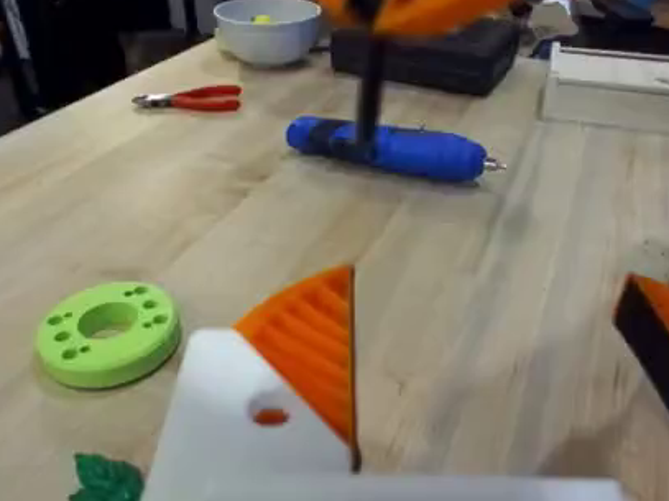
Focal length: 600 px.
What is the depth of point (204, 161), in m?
0.628
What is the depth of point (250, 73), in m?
0.847
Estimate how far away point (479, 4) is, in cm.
9.2
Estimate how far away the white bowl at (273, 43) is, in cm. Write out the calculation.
Real size ≈ 13.6 cm
Opposite edges: (219, 31), (318, 31)
Size in pixels = 318 - 219 = 99 px
Depth = focal length · real size / size in pixels = 600 · 13.6 / 99 = 82.4 cm
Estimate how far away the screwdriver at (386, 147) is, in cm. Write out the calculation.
Real size ≈ 22.7 cm
Opposite edges: (288, 131), (505, 167)
Size in pixels = √((505 - 288)² + (167 - 131)²) = 220 px
Depth = focal length · real size / size in pixels = 600 · 22.7 / 220 = 61.9 cm
